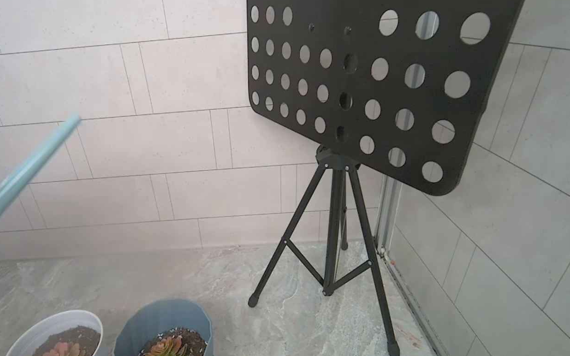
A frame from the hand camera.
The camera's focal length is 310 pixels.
> what is distance of the surface at (483, 244) to the camera
Use cm. Tell me briefly.
It's about 51.3 centimetres away.
> what is distance of the surface at (465, 289) to the camera
Use cm. Tell me briefly.
It's about 55.3 centimetres away.
> what is distance of the surface at (511, 353) to the camera
Use cm. Tell me briefly.
It's about 46.5 centimetres away.
> what is distance of the surface at (57, 250) to the camera
Use cm. Tell me briefly.
It's about 73.3 centimetres away.
> what is distance of the surface at (276, 209) to the camera
Use cm. Tell me briefly.
It's about 76.8 centimetres away.
> what is distance of the surface at (159, 57) to the camera
Use cm. Tell me briefly.
It's about 59.4 centimetres away.
> If I'm looking through this camera, how far away is the surface at (552, 270)? Use cm. Tell me briefly.
Approximately 41.0 centimetres.
